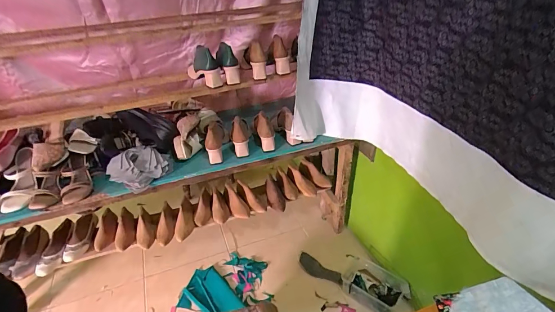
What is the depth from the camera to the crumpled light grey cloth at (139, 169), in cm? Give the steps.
Opposite edges: (110, 181), (154, 148)
Actual size across the view ~ 18.8 cm
Apparent size = sqrt((154 - 110)**2 + (181 - 148)**2) = 55 px
Focal length ~ 320 px
Depth = focal length * actual size / apparent size = 320 * 18.8 / 55 = 109.4 cm
